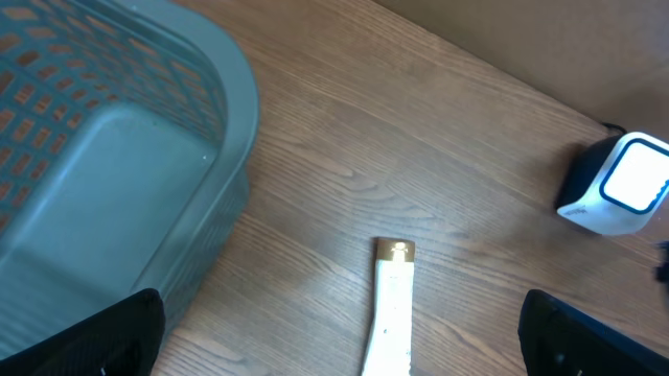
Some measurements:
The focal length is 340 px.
- Left or right of the gripper: the blue-grey basket seen at (77, 62)? Format: JSON
- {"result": "left"}
- Compute the distance along the gripper's forward axis from the finger tips to the blue-grey basket seen at (77, 62). (Unit: cm) Format: JSON
- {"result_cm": 30.6}
- What vertical offset, in the gripper frame, lies between the blue-grey basket seen at (77, 62) and the gripper's approach axis? (Unit: cm) Format: JSON Count down as positive.
- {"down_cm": -3.7}
